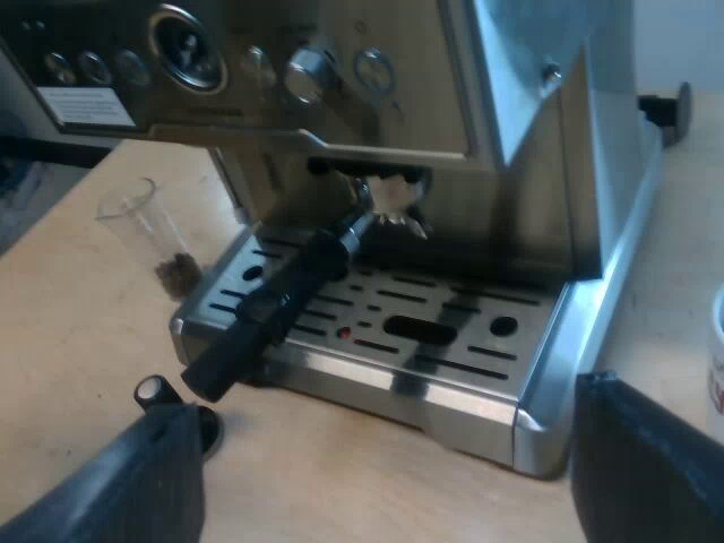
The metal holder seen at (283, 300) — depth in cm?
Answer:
38.3 centimeters
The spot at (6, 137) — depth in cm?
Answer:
222.8 centimeters
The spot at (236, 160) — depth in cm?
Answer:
55.5 centimeters
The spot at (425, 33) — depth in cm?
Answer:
26.6 centimeters
